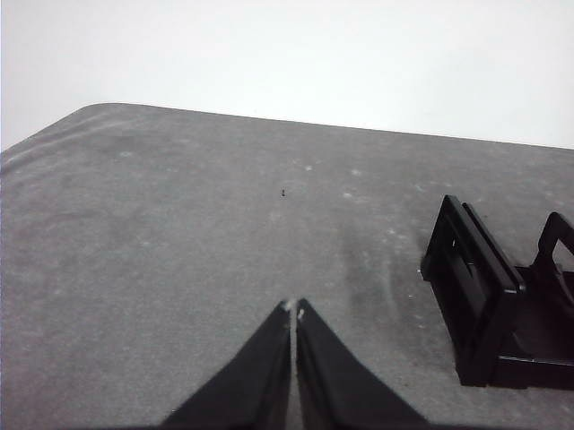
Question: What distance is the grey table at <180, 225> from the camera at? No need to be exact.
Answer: About 40 cm.

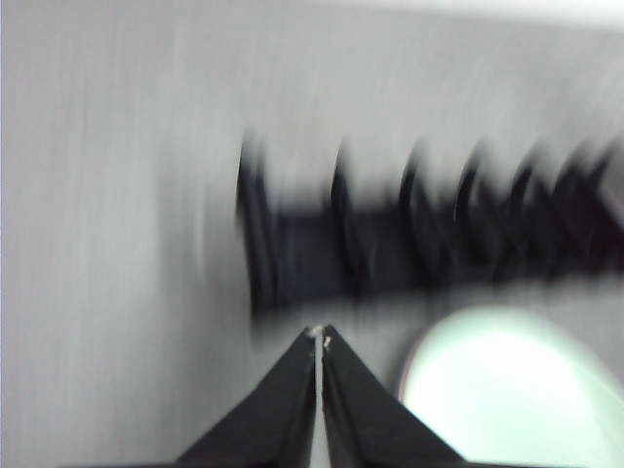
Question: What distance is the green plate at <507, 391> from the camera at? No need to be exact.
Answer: About 37 cm.

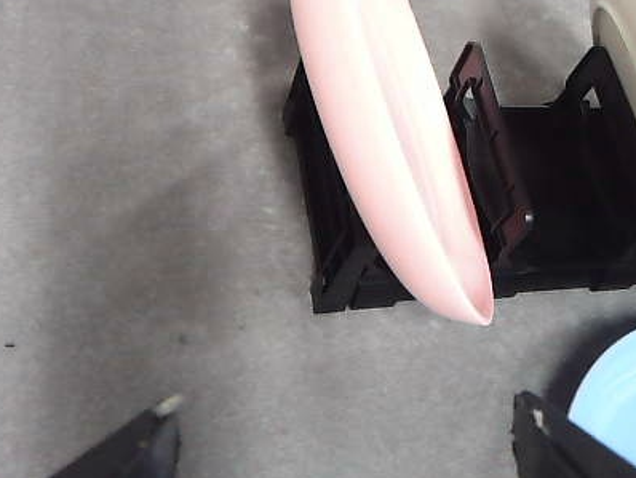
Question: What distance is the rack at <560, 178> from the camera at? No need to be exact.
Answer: About 42 cm.

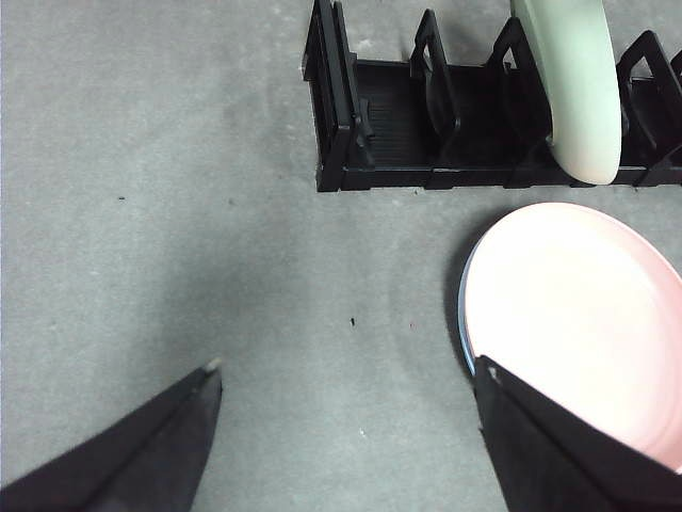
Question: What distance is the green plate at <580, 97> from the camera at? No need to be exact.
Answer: About 28 cm.

